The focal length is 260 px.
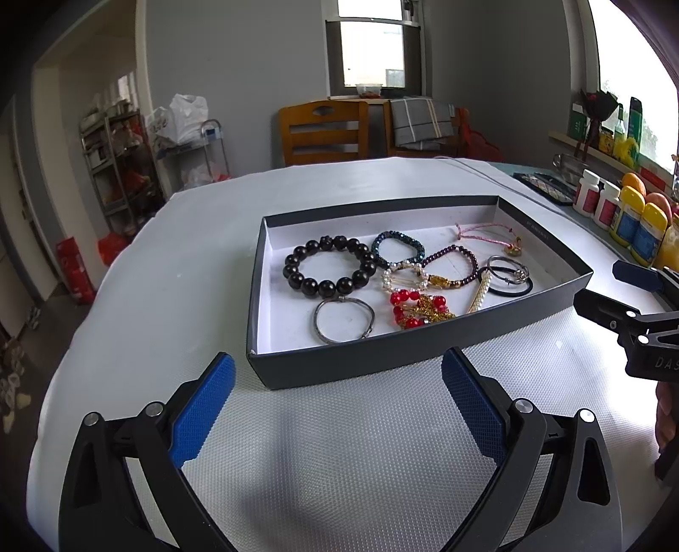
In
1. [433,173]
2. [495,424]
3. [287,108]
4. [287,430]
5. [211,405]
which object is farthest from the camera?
[287,108]

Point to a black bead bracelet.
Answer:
[327, 289]

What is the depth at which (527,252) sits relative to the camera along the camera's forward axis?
25.0cm

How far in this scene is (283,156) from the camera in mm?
1199

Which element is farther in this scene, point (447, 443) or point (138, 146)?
point (138, 146)

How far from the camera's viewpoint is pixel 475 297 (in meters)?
0.203

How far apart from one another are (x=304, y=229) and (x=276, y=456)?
0.703ft

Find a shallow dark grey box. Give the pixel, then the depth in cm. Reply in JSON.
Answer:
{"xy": [382, 208], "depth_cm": 27.3}

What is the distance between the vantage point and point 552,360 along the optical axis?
147 millimetres

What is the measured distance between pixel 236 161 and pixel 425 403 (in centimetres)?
132.9

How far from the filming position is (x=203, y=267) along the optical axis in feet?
0.875

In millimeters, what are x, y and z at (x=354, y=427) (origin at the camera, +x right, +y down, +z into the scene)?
(9, 85, 134)

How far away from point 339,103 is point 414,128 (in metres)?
0.362

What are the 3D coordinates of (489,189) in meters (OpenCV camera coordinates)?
(0.285, -0.174, 0.418)

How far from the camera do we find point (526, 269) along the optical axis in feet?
0.715

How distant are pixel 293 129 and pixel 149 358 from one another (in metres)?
1.217

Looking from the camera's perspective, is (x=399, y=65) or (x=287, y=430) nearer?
(x=287, y=430)

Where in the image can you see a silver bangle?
[315,319]

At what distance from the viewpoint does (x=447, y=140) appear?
1.041 m

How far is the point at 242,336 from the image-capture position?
0.191 m
